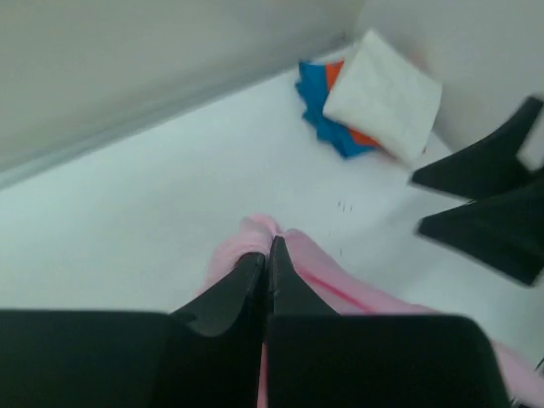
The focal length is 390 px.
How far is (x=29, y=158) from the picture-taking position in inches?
23.24

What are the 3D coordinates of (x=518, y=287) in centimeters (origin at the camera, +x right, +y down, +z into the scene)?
(44.6, 15.1, 68.1)

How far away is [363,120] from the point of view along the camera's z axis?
67.4 centimetres

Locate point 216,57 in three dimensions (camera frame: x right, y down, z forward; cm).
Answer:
(-9.8, -25.9, 68.3)

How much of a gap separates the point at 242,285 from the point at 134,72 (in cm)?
58.1

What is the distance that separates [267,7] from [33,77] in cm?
37.6

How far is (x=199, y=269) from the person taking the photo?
57.5 centimetres

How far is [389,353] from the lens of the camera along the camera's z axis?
3.2 centimetres

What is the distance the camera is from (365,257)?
64.1cm

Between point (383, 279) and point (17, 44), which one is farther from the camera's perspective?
point (383, 279)

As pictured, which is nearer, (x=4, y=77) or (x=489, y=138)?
(x=489, y=138)

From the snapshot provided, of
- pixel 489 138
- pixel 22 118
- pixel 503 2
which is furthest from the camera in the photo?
pixel 503 2

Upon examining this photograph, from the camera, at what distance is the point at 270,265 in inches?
4.52

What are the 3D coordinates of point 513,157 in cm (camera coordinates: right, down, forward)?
(20.7, -4.0, 32.2)

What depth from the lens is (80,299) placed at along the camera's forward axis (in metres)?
0.526

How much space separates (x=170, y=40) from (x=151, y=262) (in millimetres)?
331

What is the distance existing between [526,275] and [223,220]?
442 millimetres

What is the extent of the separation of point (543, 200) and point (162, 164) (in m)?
0.533

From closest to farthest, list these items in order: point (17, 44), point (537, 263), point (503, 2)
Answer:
point (537, 263) → point (17, 44) → point (503, 2)

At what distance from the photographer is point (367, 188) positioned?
2.289 feet

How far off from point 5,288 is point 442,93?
788mm

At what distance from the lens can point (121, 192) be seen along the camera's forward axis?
599 mm

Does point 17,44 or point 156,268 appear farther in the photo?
point 156,268
